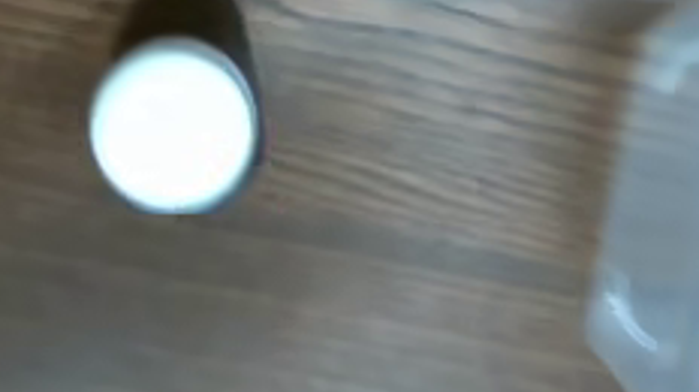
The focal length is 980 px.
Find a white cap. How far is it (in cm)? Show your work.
Location: (173, 110)
Edges: (174, 37), (174, 212)
Size in the image = 212 - 37 = 175 px
Physical size ≈ 3.2 cm
Depth = focal length × physical size / size in the image = 980 × 3.2 / 175 = 17.9 cm
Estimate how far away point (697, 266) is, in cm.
29.5
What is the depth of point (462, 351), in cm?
29.6
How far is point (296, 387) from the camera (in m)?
0.297
